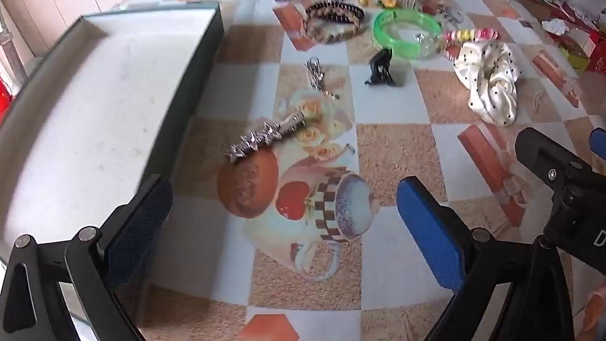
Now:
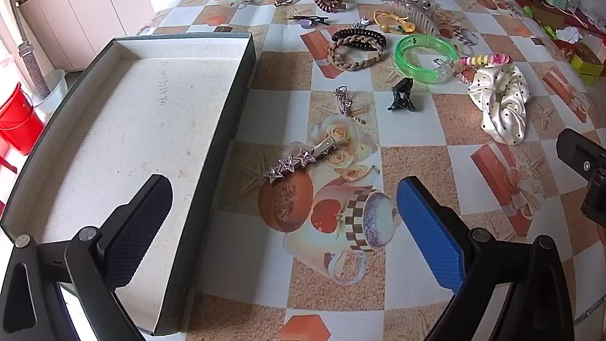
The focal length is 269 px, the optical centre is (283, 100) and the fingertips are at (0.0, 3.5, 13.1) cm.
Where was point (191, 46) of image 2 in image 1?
[157, 20]
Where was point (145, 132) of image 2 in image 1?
[104, 110]
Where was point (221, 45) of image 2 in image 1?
[186, 18]
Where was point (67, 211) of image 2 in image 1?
[26, 197]
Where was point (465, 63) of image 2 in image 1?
[450, 38]
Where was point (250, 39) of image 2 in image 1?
[216, 11]
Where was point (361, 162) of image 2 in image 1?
[334, 140]
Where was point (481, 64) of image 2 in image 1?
[467, 38]
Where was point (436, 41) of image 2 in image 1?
[419, 16]
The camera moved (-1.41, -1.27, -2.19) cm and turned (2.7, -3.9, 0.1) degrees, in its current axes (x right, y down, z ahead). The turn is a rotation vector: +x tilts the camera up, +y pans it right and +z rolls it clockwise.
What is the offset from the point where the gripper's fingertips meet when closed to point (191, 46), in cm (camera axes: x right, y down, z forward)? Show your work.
In image 1: (157, 20)
Lens distortion: too large to triangulate
Depth ≈ 31.4 cm
Right of the camera ≈ -11.3 cm
Down from the camera ≈ -6.7 cm
Offset = (right, down, depth) − fingertips = (-11.3, -6.7, 31.4) − (0.0, 3.5, 13.1) = (-11.3, -10.2, 18.3) cm
Between the fingers? no
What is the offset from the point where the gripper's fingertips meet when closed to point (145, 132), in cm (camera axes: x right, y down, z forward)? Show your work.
In image 1: (104, 110)
Lens distortion: too large to triangulate
Depth ≈ 24.3 cm
Right of the camera ≈ -13.8 cm
Down from the camera ≈ 3.2 cm
Offset = (right, down, depth) − fingertips = (-13.8, 3.2, 24.3) − (0.0, 3.5, 13.1) = (-13.8, -0.3, 11.2) cm
Between the fingers? no
